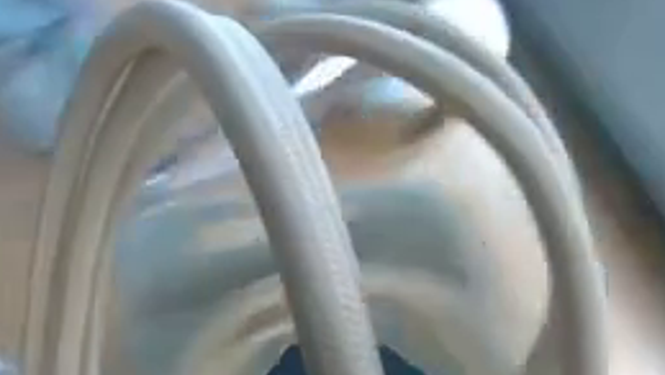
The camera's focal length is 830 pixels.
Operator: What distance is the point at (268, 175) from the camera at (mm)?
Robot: 83 mm
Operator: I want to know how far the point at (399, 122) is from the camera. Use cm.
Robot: 44.9 cm
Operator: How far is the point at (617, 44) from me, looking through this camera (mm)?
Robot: 2406 mm
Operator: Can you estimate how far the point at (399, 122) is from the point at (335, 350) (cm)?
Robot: 37.6 cm
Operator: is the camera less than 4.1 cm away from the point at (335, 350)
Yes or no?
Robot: No
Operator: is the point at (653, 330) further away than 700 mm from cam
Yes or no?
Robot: No
